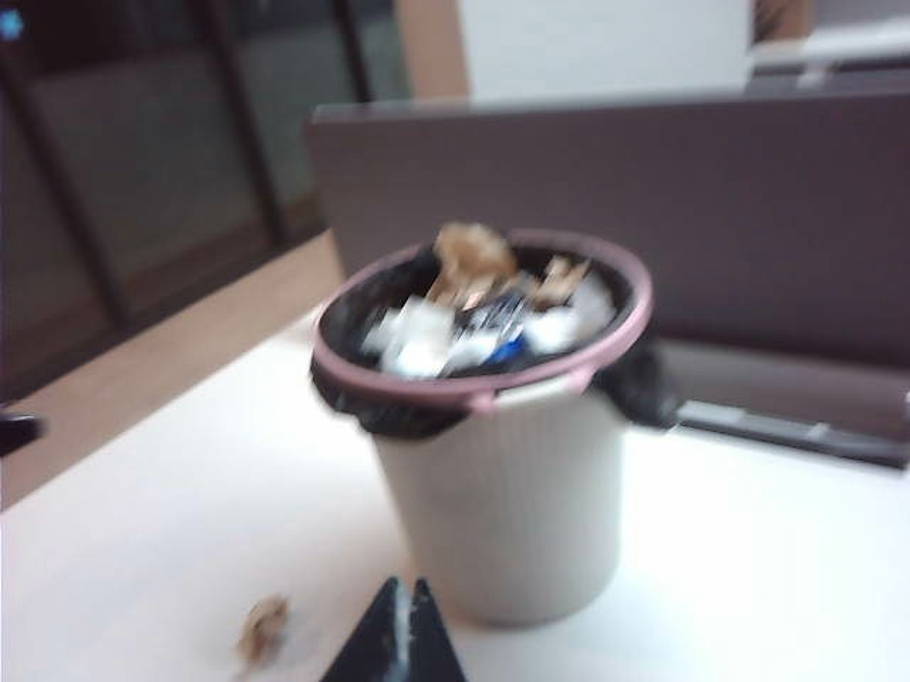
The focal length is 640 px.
How far across, left or right, is the full trash can @ (498, 498) from the jaws?
A: right by 2.7 cm
B: left by 2.7 cm
A
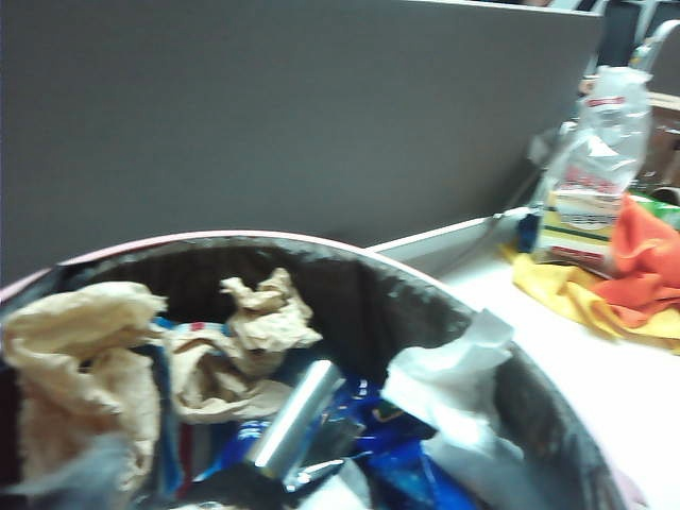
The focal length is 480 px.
How far across, left or right, is the silver can from the jaws?
left by 0.9 cm
